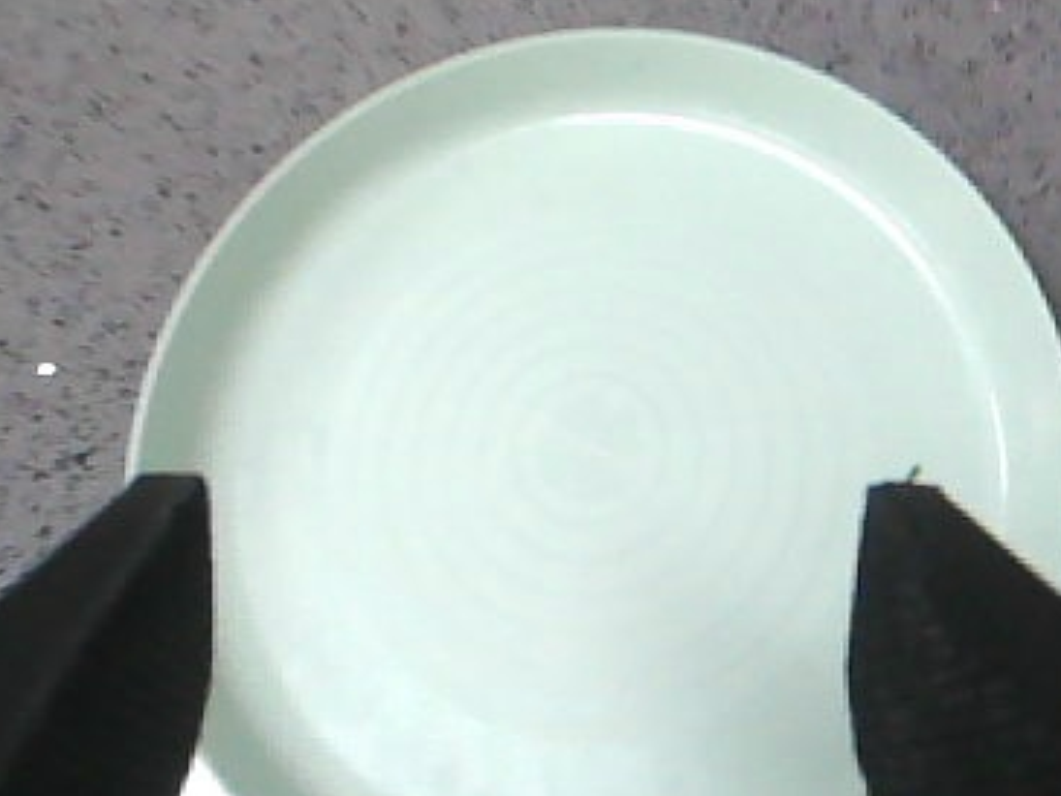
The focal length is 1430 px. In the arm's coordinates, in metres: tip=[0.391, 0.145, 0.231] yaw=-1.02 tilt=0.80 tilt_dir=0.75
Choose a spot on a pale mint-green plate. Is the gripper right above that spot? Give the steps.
Pale mint-green plate: pixel (547, 370)
Going straight down, the gripper lands at: (700, 735)
Error right in the image ≈ -0.031 m
Error up in the image ≈ 0.076 m
Image right, in the arm's axes = (cos(yaw), sin(yaw)) = (cos(-1.02), sin(-1.02)) = (0.523, -0.852)
Image up, in the arm's axes = (-sin(yaw), cos(yaw)) = (0.852, 0.523)
Move = error right × image right + error up × image up = -0.031 × (0.523, -0.852) + 0.076 × (0.852, 0.523) = (0.049, 0.066) m
Goal = tip + move = (0.391, 0.145) + (0.049, 0.066) = (0.440, 0.211) m
Distance to move = √(0.049² + 0.066²) = 0.082 m
Lined up (within 0.02 m)? 0.082 ≥ 0.02, so no
